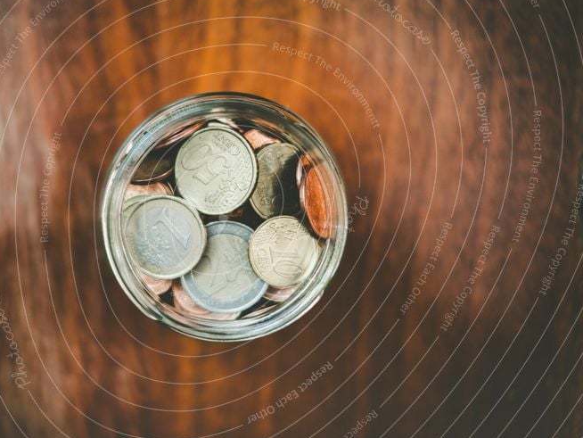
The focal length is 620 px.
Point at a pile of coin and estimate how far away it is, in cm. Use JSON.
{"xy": [225, 219], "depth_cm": 17.5}
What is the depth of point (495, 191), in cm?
18.8
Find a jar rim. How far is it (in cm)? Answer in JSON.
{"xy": [146, 144], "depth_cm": 17.5}
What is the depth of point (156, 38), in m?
0.181
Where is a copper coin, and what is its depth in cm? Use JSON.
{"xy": [317, 202], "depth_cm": 17.7}
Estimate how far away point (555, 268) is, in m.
0.190
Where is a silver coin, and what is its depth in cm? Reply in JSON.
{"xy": [225, 271], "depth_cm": 17.5}
